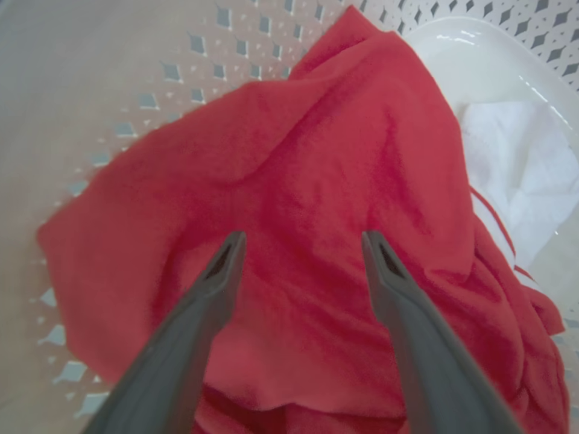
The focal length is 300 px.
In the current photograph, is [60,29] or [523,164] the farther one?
[523,164]

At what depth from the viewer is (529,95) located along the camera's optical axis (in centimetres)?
17.0

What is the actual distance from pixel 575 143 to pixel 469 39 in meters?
0.09

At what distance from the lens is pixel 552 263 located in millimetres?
164

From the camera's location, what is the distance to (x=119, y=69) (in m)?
0.11

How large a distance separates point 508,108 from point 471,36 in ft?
0.17

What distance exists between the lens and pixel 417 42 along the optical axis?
7.31 inches

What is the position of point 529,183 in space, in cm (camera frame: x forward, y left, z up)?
(17.2, -15.0, 2.1)

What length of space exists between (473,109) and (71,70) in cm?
20.7

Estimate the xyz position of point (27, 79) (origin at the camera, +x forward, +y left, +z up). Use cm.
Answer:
(8.8, 7.8, 4.1)

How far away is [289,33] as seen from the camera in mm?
148

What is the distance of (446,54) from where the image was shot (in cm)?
18.4

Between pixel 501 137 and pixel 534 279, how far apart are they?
9.1 centimetres

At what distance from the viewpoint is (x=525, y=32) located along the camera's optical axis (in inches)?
6.11

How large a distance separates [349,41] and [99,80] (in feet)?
0.40

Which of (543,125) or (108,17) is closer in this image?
(108,17)

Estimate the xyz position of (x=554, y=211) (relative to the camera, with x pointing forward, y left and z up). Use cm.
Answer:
(16.7, -16.3, 0.4)

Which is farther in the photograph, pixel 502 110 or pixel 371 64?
pixel 502 110

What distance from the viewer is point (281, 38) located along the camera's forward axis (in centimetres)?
14.7

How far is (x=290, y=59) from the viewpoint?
161 millimetres

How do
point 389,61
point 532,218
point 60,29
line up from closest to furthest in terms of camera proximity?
point 60,29
point 389,61
point 532,218

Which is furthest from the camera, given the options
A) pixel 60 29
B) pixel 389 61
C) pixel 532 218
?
pixel 532 218

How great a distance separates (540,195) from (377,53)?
0.434 ft
